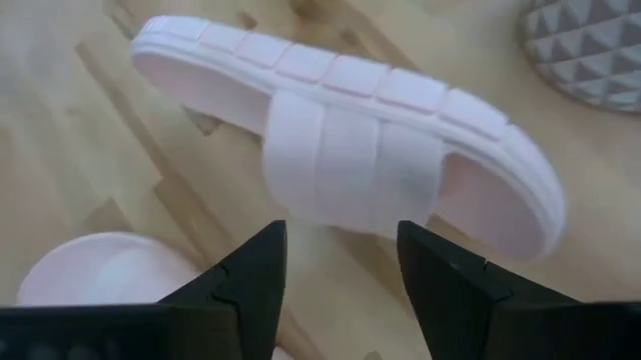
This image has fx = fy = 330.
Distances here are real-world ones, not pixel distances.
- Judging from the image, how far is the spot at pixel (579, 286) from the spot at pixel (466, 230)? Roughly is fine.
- 7 centimeters.
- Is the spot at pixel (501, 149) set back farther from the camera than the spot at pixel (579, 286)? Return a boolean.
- False
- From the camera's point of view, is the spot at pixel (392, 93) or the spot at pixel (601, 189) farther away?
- The spot at pixel (601, 189).
